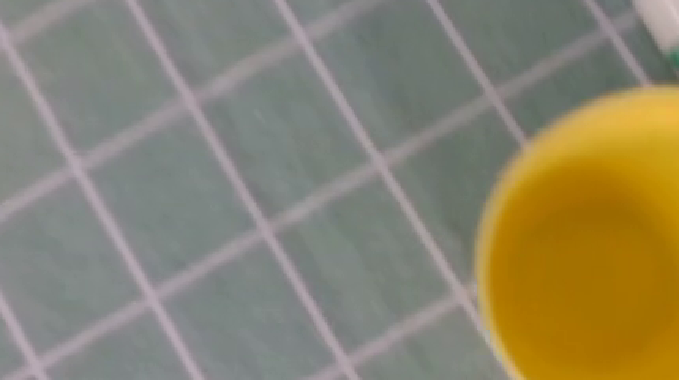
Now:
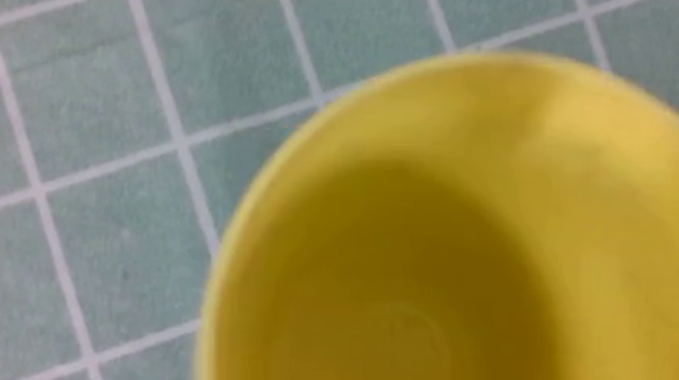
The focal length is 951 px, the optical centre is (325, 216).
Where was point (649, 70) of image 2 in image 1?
out of view
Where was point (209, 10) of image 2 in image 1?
out of view
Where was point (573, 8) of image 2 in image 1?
out of view
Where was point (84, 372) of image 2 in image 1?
out of view
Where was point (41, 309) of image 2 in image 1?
out of view
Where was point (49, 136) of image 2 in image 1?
out of view
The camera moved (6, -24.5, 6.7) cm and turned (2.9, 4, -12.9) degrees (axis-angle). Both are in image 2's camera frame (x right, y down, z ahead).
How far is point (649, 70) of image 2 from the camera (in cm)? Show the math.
Match in image 1: out of view, so can't triangulate
Estimated depth: about 28.0 cm
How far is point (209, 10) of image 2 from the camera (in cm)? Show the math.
Match in image 1: out of view, so can't triangulate
Estimated depth: about 27.8 cm
